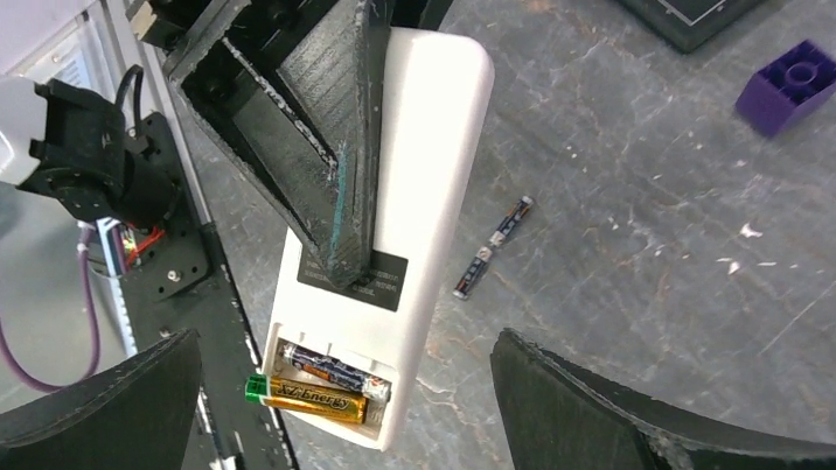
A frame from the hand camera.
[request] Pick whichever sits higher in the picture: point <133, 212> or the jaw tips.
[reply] In the picture, point <133, 212> appears higher than the jaw tips.
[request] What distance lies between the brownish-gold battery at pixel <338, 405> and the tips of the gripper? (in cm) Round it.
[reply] 3cm, roughly.
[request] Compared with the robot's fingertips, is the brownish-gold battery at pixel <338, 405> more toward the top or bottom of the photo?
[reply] The brownish-gold battery at pixel <338, 405> is nearer the bottom of the photo than the robot's fingertips.
